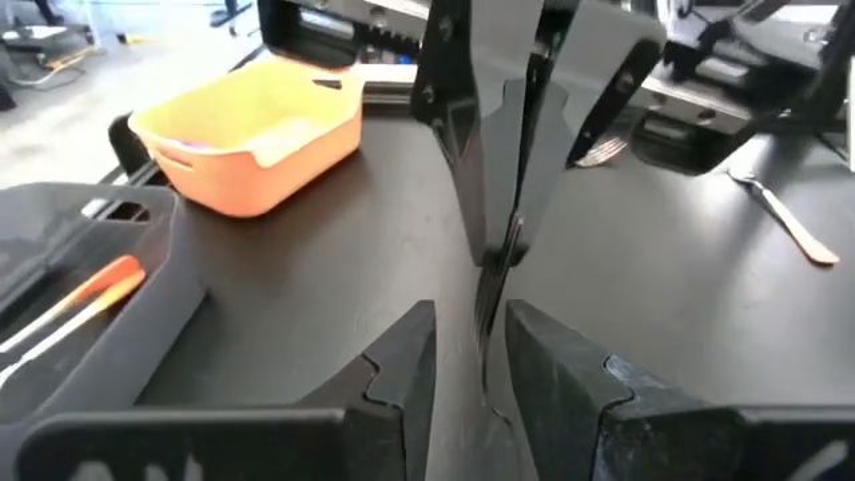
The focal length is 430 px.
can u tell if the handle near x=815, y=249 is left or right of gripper Confirmed: right.
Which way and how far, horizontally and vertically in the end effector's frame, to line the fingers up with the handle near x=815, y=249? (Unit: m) Move the gripper 0.308 m to the right and 0.069 m down.
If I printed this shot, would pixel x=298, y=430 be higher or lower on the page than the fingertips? In the shot, pixel x=298, y=430 appears lower than the fingertips.
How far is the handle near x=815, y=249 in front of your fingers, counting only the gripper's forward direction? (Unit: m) The handle near x=815, y=249 is 0.238 m ahead.
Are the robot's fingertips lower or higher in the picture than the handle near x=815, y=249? In the picture, the robot's fingertips appear lower than the handle near x=815, y=249.
